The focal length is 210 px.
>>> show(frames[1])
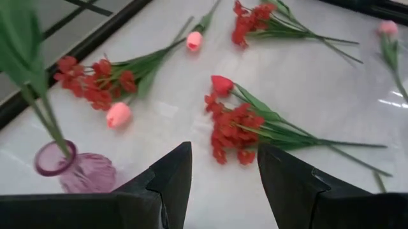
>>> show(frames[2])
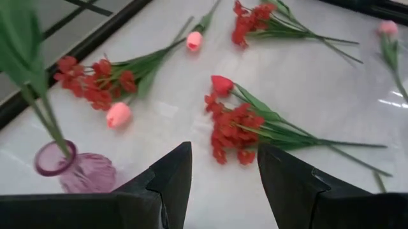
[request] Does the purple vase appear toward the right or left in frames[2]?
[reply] Left.
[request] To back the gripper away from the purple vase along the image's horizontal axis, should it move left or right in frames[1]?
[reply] Right.
